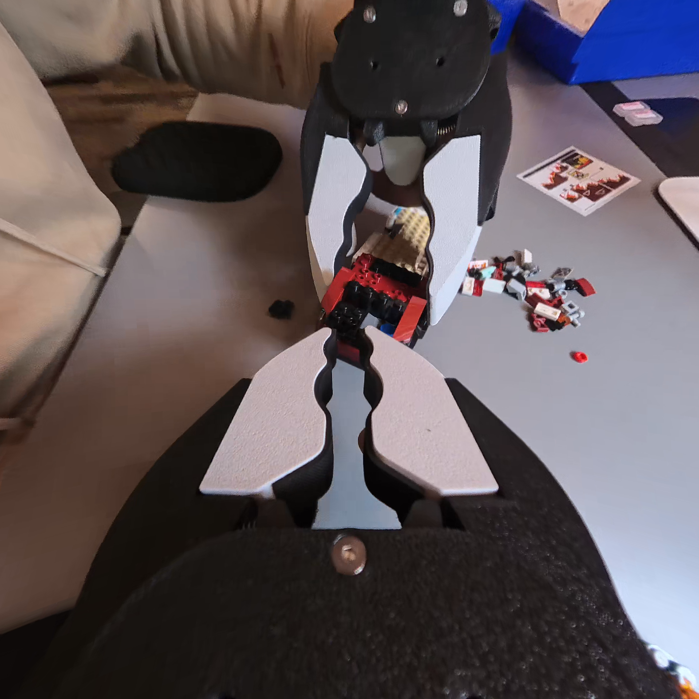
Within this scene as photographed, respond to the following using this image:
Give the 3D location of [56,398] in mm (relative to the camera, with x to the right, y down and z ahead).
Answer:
(-205, 35, 206)

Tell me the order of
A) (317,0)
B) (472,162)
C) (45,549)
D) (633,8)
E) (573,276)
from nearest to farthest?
(472,162) → (45,549) → (317,0) → (573,276) → (633,8)

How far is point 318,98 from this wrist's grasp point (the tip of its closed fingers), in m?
0.12

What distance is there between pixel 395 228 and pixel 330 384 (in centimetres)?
19.4

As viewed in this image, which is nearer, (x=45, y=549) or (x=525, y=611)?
(x=525, y=611)

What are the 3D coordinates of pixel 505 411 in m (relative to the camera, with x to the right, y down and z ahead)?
(0.103, 0.041, 0.193)

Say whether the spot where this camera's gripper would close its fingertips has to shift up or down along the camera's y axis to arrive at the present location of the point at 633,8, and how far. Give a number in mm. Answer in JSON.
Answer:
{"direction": "up", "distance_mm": 401}

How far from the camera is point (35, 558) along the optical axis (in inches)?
6.31

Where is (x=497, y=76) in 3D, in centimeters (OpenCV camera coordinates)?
(6.7, -12.3, 13.3)

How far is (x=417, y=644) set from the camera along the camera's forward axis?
40 mm

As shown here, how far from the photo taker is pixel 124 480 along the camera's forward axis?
0.18 m

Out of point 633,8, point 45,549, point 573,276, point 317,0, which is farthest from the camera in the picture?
point 633,8

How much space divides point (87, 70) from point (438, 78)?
1.011 ft

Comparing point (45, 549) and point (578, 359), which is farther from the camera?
point (578, 359)

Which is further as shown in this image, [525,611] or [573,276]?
[573,276]

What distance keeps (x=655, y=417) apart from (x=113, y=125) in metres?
2.78

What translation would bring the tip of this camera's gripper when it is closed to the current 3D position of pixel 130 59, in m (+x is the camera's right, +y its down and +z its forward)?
(-0.196, -0.252, 0.119)

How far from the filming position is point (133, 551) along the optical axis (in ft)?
0.18

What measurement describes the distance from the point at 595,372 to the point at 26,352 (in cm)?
39.5

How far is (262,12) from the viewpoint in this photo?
0.21 meters

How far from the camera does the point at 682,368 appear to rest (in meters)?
0.20

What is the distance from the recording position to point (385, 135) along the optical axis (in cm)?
15.8

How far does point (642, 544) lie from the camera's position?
15.6 cm

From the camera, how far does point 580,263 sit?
0.839 feet

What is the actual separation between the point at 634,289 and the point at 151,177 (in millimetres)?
467

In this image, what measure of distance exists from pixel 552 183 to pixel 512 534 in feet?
1.25

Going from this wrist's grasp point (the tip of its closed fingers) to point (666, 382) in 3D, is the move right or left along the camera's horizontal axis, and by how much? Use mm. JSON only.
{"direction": "right", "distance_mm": 216}
